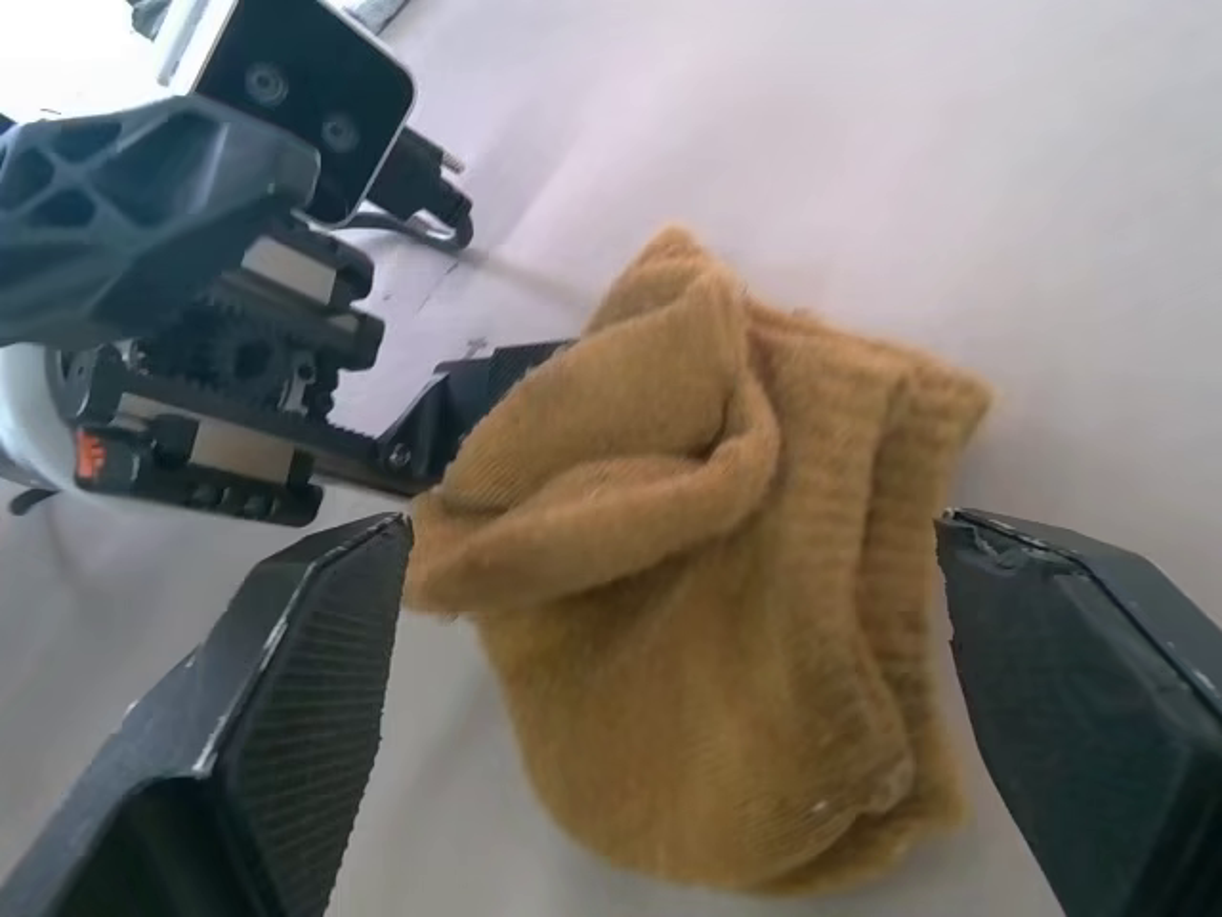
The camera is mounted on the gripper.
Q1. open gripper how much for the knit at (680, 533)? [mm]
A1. 90 millimetres

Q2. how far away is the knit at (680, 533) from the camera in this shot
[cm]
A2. 11.9 centimetres

